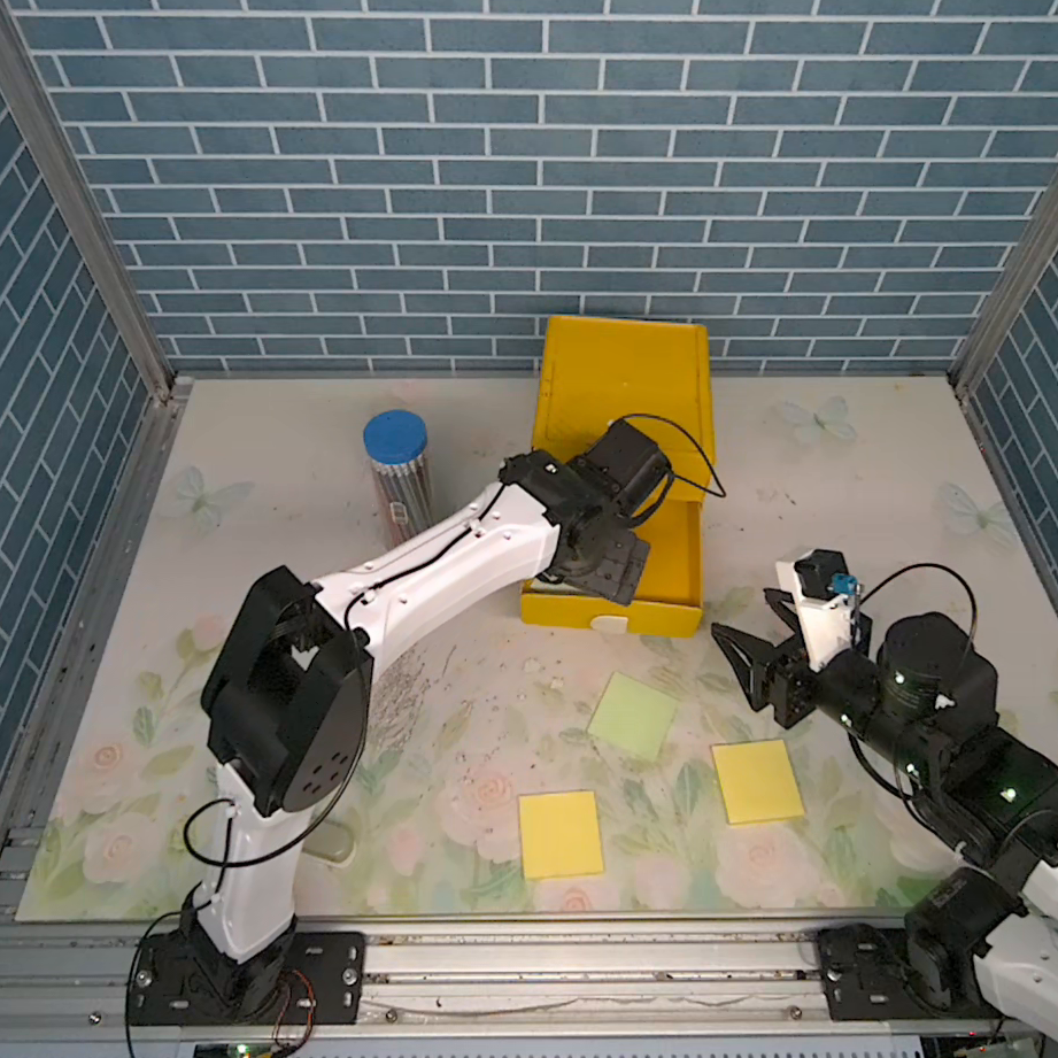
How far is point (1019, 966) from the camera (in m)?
0.617
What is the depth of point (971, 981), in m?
0.647
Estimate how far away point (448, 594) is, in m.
0.555
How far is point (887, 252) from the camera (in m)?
1.111
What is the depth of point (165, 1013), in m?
0.729
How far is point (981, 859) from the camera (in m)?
0.552
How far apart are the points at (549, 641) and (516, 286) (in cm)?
48.0
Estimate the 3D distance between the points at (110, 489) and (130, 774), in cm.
42.4
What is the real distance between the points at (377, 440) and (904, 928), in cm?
65.8
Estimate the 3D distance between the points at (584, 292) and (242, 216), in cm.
45.3
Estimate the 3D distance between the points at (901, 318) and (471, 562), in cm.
88.7
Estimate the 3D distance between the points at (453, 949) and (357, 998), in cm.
9.1
